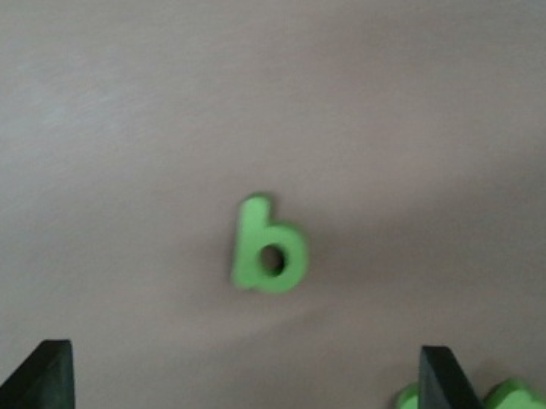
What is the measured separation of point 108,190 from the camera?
21.2 cm

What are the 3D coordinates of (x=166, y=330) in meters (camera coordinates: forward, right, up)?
(0.224, -0.040, -0.047)

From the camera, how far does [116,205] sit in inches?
8.39

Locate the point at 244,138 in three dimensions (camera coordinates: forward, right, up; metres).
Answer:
(0.203, -0.010, 0.023)

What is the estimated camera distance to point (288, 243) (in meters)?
0.203

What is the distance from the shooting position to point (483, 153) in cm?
19.7

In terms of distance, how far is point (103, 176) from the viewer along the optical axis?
21.1 cm

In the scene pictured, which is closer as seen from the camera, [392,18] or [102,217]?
[392,18]

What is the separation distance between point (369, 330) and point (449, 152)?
0.071 metres

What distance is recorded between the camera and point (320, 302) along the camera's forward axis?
0.215 meters

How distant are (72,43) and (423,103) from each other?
122 millimetres

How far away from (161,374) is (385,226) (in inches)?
3.99

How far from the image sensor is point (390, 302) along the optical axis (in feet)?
0.699

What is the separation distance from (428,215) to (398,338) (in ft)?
0.154

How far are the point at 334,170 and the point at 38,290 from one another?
119 mm

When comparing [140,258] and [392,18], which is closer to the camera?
[392,18]

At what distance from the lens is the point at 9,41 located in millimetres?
202

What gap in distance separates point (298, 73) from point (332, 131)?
2.3cm

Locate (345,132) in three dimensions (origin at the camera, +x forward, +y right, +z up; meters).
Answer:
(0.199, 0.025, 0.025)

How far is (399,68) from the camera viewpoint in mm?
192
